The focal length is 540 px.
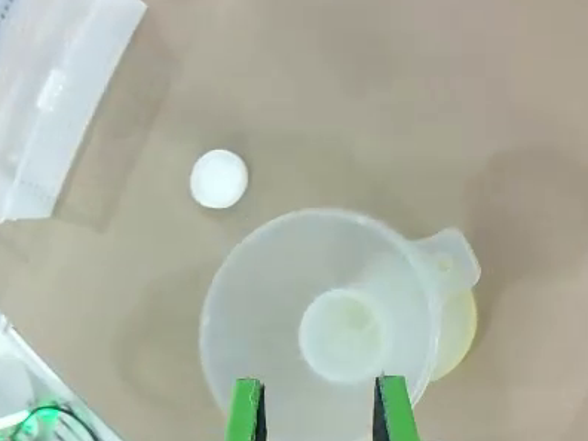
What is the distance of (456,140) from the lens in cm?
40.6

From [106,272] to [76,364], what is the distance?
11.2cm

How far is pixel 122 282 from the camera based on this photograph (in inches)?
20.69

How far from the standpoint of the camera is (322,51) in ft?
1.518

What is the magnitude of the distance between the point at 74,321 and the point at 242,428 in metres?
0.488

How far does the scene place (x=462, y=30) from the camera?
0.413 m

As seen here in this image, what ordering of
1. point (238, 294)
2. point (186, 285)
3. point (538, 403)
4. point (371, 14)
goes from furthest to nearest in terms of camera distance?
1. point (186, 285)
2. point (371, 14)
3. point (538, 403)
4. point (238, 294)

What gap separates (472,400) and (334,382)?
0.184 meters

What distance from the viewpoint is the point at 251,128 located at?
482 millimetres

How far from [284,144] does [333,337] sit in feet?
0.808

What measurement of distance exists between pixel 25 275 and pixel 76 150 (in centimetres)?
16.5

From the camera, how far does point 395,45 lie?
0.435 metres

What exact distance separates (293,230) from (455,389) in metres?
0.235

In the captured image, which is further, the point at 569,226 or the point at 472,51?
the point at 472,51

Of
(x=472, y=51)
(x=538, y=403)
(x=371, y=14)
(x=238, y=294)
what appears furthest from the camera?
(x=371, y=14)

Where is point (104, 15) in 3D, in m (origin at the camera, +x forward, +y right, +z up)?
(0.506, -0.194, 0.215)

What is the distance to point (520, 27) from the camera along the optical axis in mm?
394

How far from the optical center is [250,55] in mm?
493

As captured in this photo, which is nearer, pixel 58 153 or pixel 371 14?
pixel 371 14

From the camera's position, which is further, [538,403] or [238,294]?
[538,403]

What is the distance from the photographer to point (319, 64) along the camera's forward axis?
46.2cm

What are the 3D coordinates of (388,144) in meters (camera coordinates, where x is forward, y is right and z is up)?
(0.429, 0.076, 0.062)

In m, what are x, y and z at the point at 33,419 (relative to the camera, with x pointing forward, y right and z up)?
(0.722, -0.406, -0.299)
